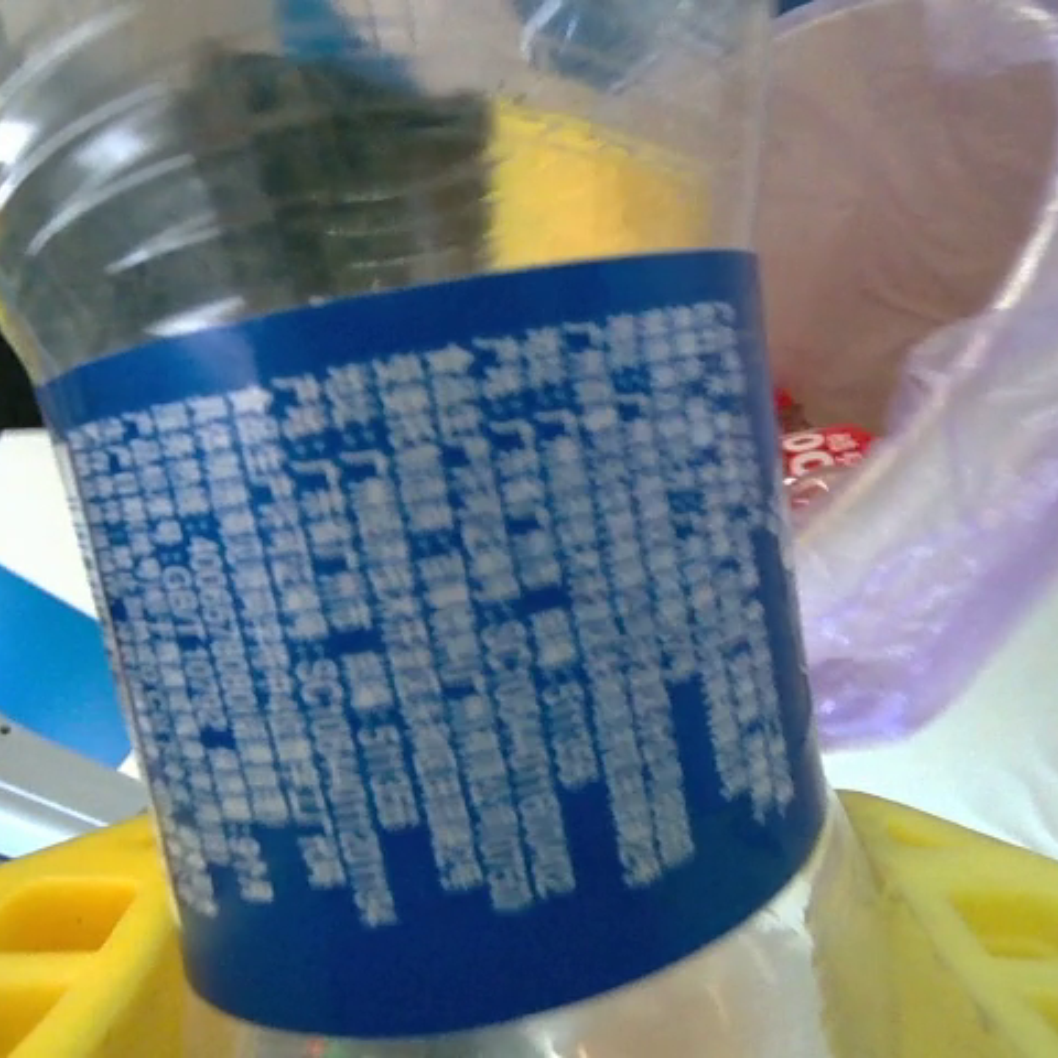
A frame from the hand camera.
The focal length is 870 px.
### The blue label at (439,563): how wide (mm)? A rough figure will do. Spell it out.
fifty-one millimetres

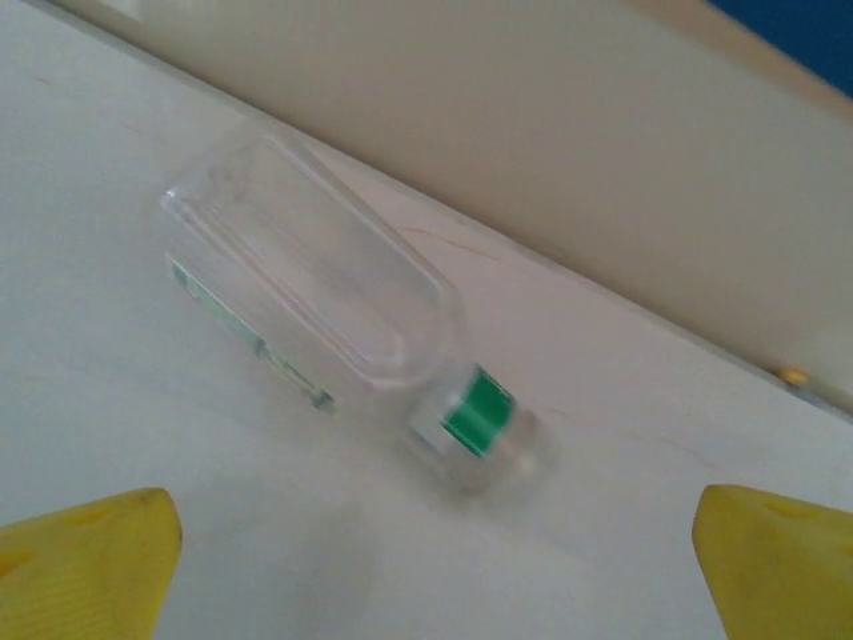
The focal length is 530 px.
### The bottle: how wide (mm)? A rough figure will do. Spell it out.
sixty-four millimetres

